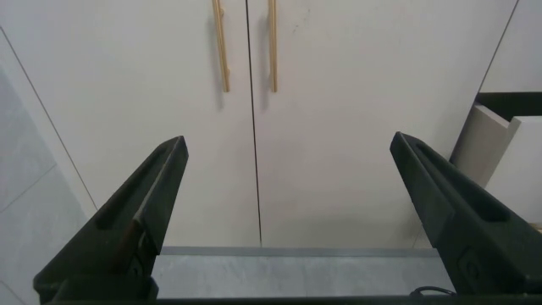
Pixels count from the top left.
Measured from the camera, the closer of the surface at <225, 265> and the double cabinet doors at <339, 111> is the double cabinet doors at <339, 111>.
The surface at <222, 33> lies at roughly 16 in from the camera.
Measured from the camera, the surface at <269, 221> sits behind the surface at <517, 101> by 8 in.
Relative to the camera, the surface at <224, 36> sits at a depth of 17 in.
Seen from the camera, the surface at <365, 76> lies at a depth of 18 in.
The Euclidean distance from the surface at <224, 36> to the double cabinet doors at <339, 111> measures 9 in.
